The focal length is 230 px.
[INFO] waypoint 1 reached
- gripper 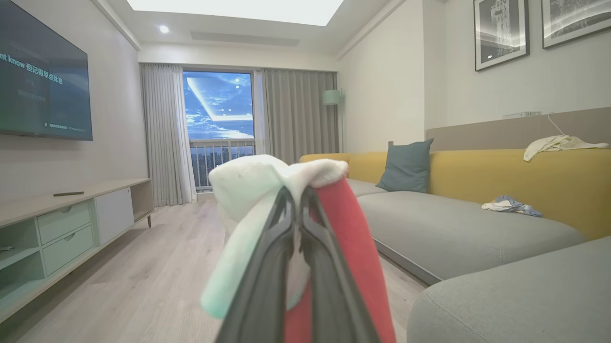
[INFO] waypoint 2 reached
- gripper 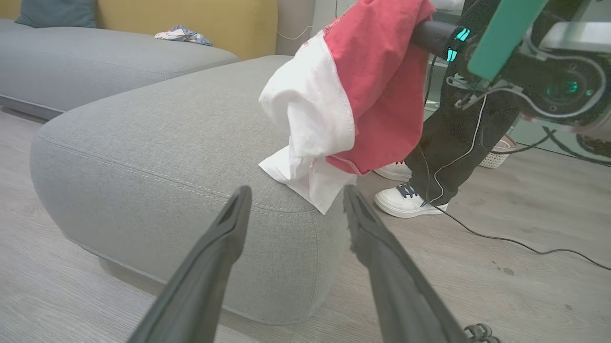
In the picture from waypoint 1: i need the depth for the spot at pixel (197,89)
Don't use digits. Three hundred forty-six centimetres.
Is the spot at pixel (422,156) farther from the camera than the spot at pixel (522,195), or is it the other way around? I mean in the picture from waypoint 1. The spot at pixel (422,156).
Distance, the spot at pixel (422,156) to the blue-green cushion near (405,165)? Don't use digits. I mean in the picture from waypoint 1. Fourteen centimetres.
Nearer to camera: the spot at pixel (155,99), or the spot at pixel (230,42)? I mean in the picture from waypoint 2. The spot at pixel (155,99).
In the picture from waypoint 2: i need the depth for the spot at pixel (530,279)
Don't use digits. Sixty-five centimetres.
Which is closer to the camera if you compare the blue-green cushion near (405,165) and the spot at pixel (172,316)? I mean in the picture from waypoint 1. The spot at pixel (172,316).
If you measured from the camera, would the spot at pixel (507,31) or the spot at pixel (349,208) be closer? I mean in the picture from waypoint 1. The spot at pixel (349,208).
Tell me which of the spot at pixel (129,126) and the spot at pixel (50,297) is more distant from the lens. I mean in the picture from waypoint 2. The spot at pixel (50,297).
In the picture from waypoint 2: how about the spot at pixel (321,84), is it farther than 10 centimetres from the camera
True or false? True.
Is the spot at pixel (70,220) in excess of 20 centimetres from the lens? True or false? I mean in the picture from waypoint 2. True.
